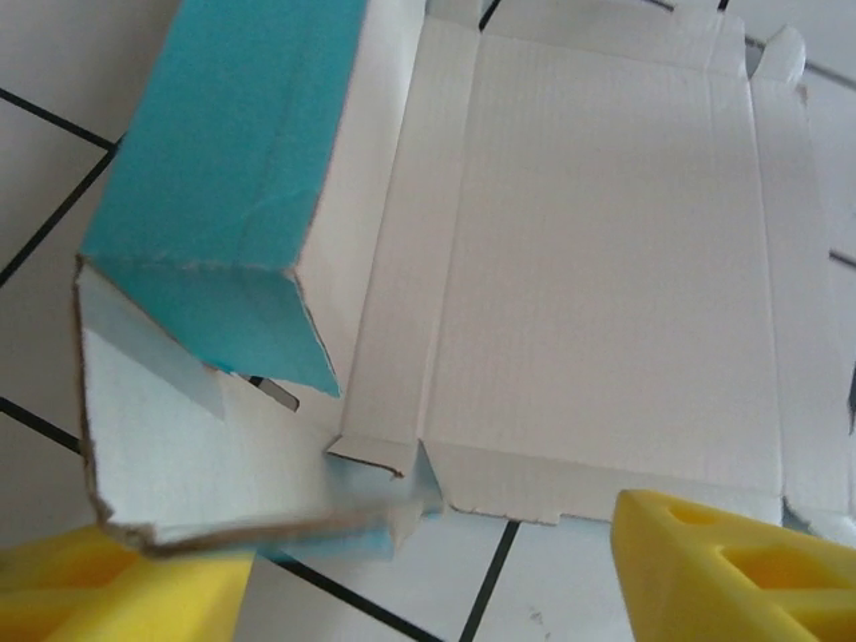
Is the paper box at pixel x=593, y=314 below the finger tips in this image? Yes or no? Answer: No
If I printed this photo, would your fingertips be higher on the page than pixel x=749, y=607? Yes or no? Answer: Yes
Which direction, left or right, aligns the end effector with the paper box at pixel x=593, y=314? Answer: Right
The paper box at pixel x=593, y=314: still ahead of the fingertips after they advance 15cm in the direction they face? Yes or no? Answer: No
